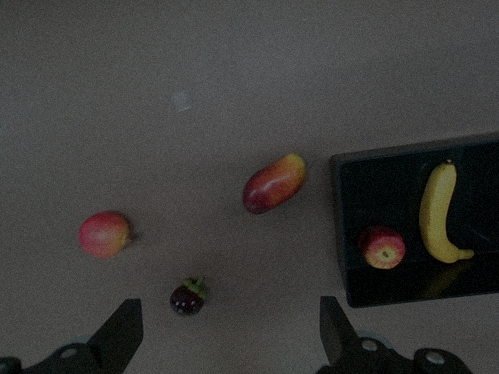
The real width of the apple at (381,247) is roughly 7.4 cm.
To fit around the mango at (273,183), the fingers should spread 6.3 cm.
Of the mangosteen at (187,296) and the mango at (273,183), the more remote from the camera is the mangosteen.
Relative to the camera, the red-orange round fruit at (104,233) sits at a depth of 49.6 cm.
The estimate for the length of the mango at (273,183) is 11.7 cm.
